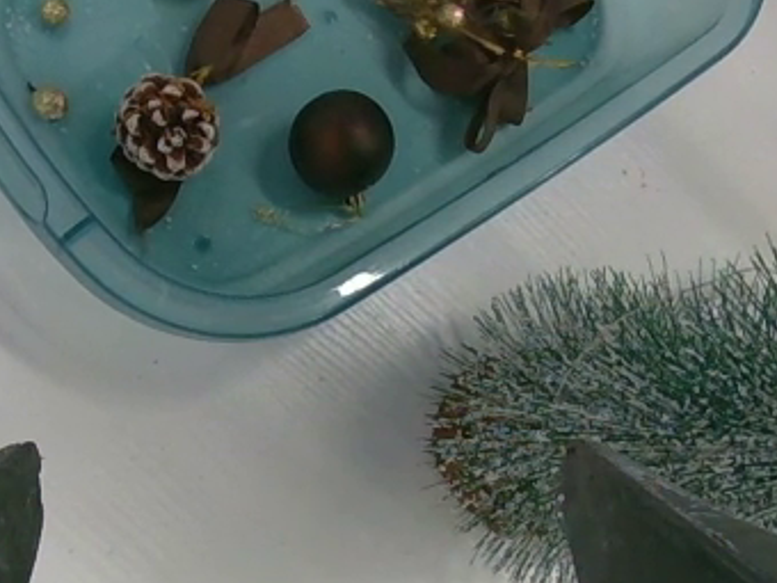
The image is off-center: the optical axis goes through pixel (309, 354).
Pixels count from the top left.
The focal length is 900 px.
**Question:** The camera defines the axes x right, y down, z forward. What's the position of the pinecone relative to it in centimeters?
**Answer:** (-6.0, -9.8, 37.8)

